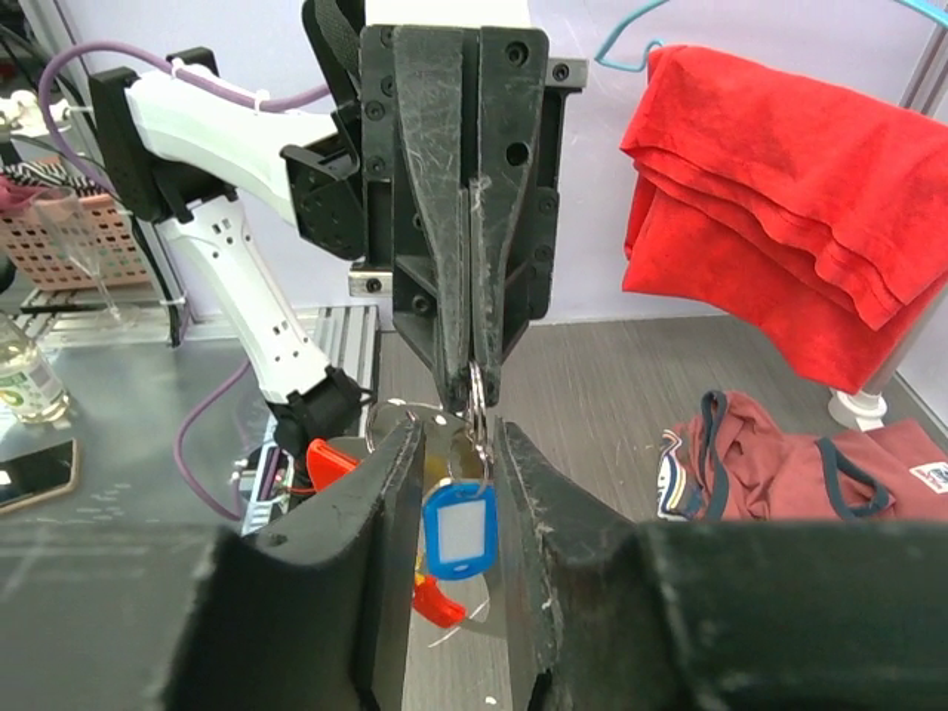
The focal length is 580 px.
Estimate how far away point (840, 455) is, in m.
0.618
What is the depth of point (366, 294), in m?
0.229
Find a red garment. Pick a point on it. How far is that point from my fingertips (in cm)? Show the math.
Where the fingertips would meet: at (457, 431), depth ≈ 14.9 cm
Red garment: at (781, 214), depth ≈ 52.9 cm
Forward = object depth - fingertip depth = 52.9 - 14.9 = 38.0 cm
Right of the fingertips ≈ 29.1 cm
Down from the fingertips ≈ -15.3 cm
Distance = √(forward² + right² + down²) = √(38.0² + 29.1² + (-15.3)²) = 50.2 cm
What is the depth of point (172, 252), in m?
0.821
